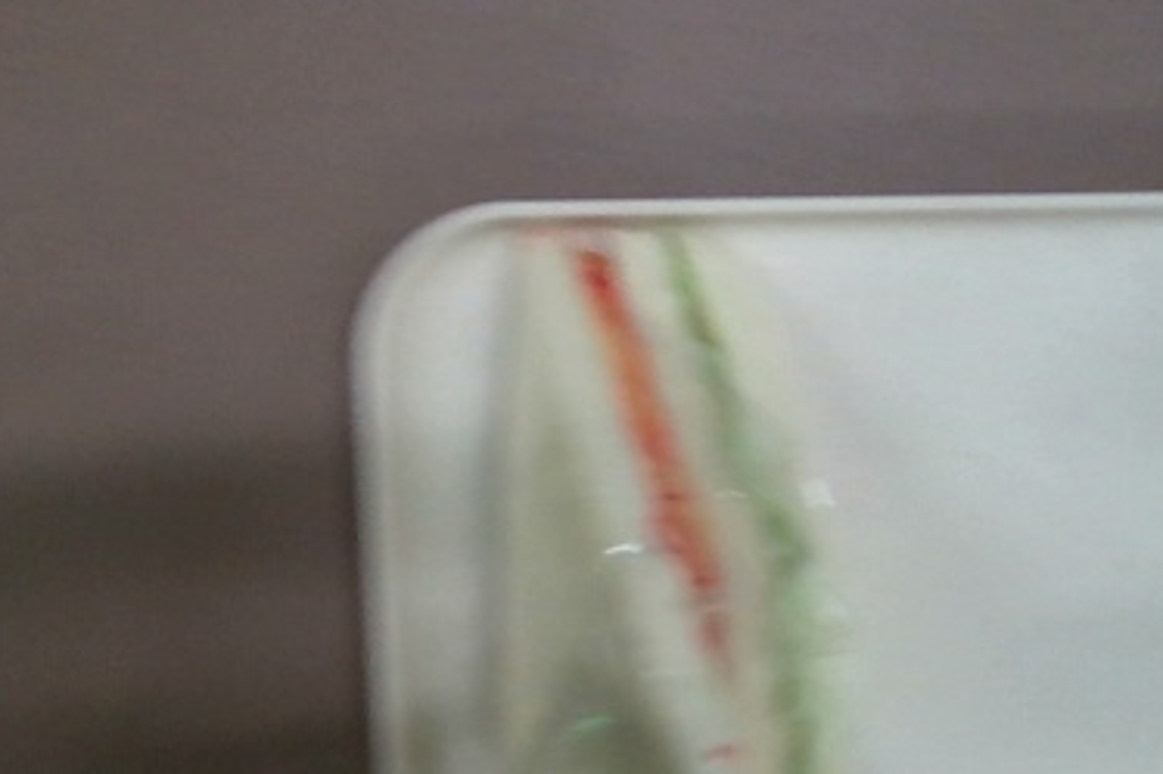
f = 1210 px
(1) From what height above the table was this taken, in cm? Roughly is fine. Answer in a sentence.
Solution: It's 28 cm up.
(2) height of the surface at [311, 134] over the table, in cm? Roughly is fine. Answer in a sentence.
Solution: Its height is 0 cm.
